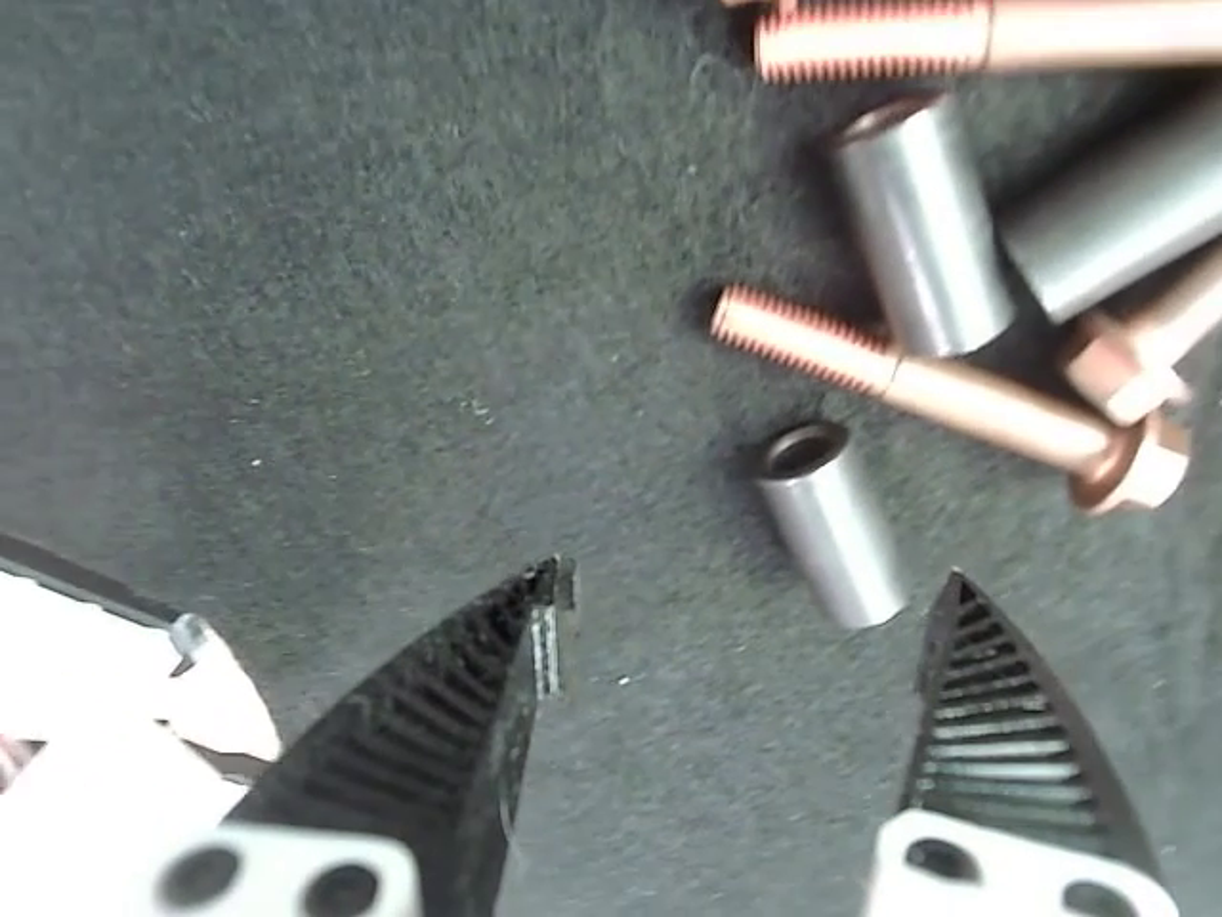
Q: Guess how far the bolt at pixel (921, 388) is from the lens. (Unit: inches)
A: Approx. 5.9 in
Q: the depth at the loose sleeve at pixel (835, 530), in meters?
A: Approx. 0.166 m
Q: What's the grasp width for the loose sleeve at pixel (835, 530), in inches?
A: Approx. 0.7 in
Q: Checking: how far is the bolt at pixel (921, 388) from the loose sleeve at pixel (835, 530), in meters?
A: Approx. 0.032 m
